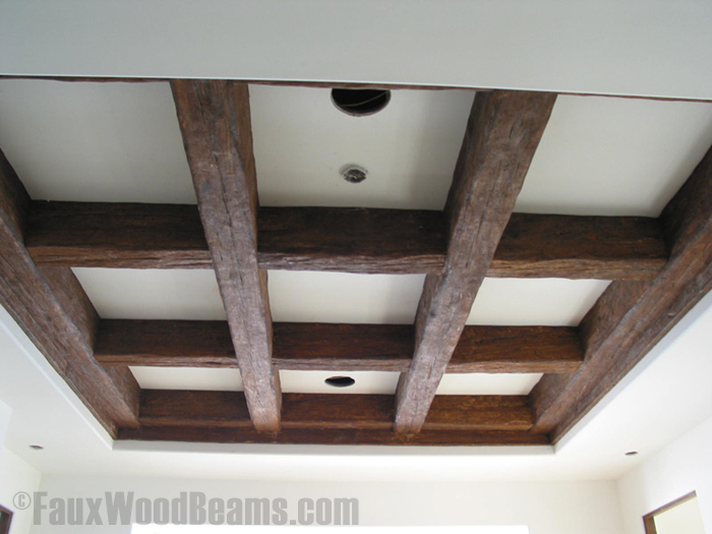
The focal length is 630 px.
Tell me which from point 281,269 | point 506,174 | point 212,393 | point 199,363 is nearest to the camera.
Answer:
point 506,174

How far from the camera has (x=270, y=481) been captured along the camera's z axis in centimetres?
450

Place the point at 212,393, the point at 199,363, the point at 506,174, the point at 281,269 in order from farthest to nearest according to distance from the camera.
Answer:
the point at 212,393 > the point at 199,363 > the point at 281,269 > the point at 506,174

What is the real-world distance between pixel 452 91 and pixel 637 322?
149 cm

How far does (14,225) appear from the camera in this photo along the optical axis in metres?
2.34

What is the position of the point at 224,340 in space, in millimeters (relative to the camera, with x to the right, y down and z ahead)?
(-673, 374, 3211)

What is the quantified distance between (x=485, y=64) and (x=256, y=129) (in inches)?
38.0

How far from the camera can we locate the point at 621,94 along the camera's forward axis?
63.0 inches

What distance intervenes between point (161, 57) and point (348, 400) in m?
2.94

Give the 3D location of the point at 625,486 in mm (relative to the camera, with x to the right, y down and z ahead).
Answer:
(1910, 1560, 4465)

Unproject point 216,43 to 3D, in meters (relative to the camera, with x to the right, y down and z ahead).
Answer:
(-0.32, -0.52, 1.45)

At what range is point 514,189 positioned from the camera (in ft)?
6.77

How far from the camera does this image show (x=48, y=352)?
303 centimetres

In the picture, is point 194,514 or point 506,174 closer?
point 506,174

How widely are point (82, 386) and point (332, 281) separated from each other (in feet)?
5.17

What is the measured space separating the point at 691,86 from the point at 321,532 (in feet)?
12.5

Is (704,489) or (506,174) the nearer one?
(506,174)

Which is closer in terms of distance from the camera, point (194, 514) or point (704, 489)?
point (704, 489)

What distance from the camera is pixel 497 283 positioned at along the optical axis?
2973 mm

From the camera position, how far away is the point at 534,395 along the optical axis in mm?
4062

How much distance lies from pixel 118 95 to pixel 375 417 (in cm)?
263

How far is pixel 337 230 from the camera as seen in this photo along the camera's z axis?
2.48 metres

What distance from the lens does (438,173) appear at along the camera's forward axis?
2.39 metres
